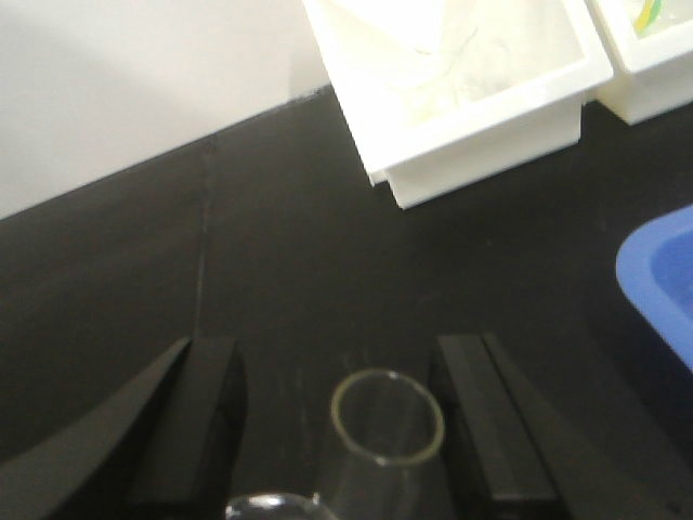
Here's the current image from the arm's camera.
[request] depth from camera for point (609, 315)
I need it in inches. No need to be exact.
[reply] around 10 in
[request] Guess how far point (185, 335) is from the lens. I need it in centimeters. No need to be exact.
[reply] around 37 cm
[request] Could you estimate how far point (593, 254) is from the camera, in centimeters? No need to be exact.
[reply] around 29 cm
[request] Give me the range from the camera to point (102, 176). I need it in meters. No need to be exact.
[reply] around 0.62 m
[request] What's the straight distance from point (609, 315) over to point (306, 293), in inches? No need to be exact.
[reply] around 7 in
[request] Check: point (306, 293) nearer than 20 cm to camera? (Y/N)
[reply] N
